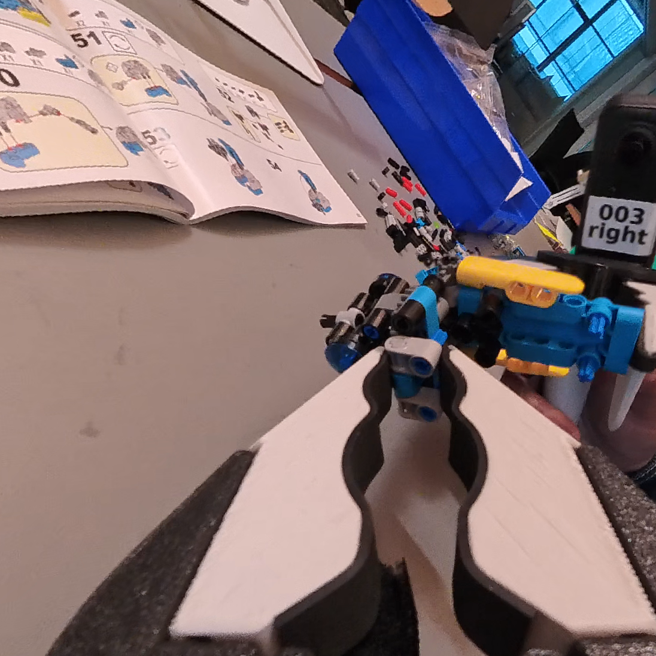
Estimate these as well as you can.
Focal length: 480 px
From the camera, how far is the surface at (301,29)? It's about 60.3 cm away.
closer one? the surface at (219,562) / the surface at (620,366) The surface at (219,562), by the look of it.
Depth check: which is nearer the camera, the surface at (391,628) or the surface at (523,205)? The surface at (391,628) is in front.
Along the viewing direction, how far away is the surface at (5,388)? It's about 15.4 cm away.
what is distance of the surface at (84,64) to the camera Estimated at 23.9 cm.
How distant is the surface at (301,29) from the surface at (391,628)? Approximately 61.5 cm.
